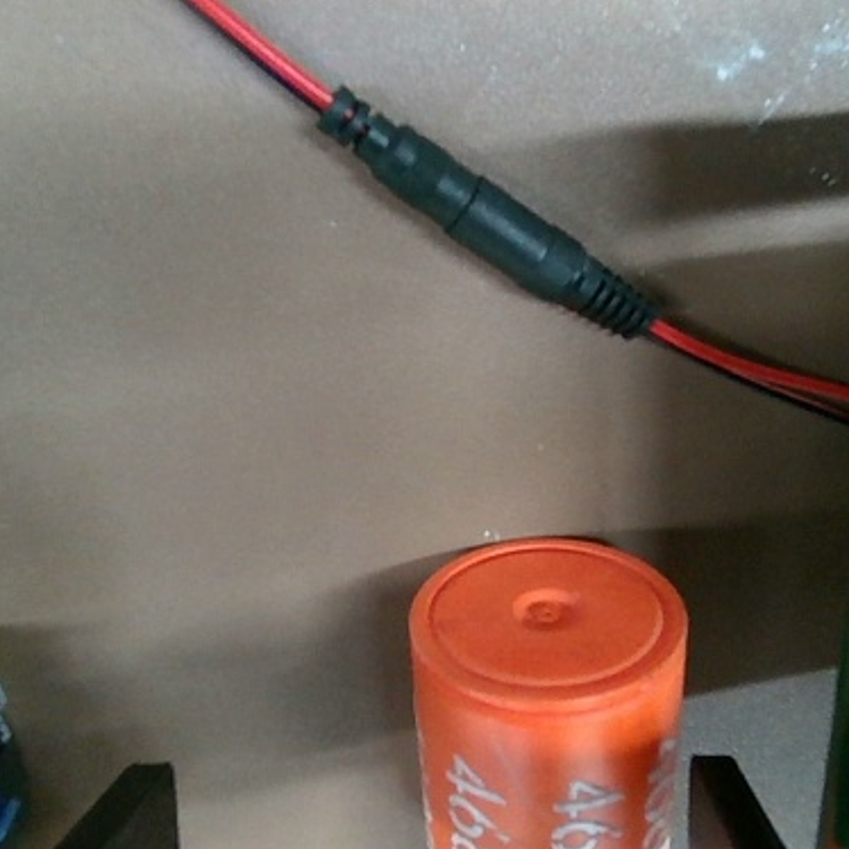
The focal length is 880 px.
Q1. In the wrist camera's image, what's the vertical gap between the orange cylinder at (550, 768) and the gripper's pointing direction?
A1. Up by 17 millimeters.

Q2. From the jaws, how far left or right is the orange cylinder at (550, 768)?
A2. Right by 19 millimeters.

